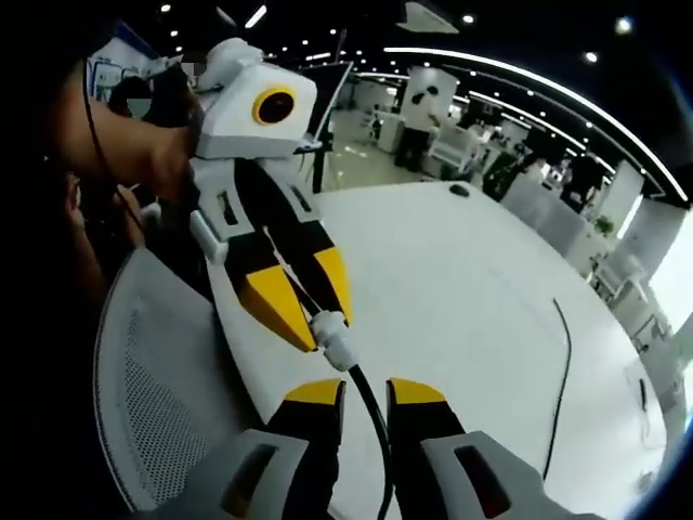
Query: More than 7 meters between the camera and point (383, 159)? Return a boolean.
Result: False
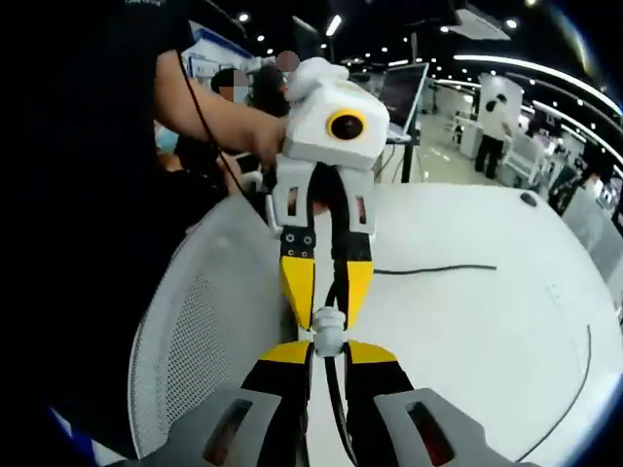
Query: More than 1.1 meters between the camera and point (478, 183)? Return a boolean.
Result: True
